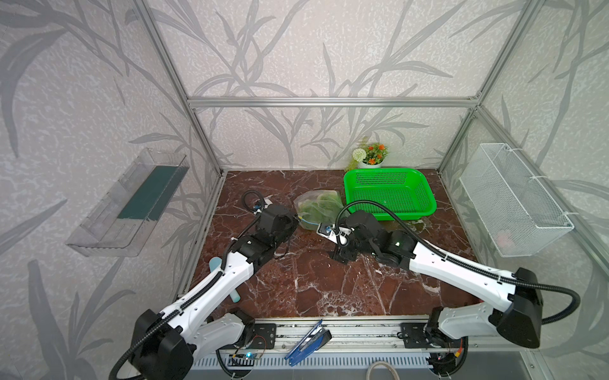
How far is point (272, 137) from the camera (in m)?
1.117
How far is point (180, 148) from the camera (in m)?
0.956
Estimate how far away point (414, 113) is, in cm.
103.8
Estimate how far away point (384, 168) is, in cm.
112.3
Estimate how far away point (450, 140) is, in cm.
114.0
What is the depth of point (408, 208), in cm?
107.3
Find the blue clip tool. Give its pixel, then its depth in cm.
(319, 334), 73.3 cm
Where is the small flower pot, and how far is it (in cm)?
(361, 164), 110.5 cm
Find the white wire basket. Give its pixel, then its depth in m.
(521, 216), 0.637 m
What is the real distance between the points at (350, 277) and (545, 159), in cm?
72.8
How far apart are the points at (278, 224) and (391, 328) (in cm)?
55.0
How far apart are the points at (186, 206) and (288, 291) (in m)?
0.564
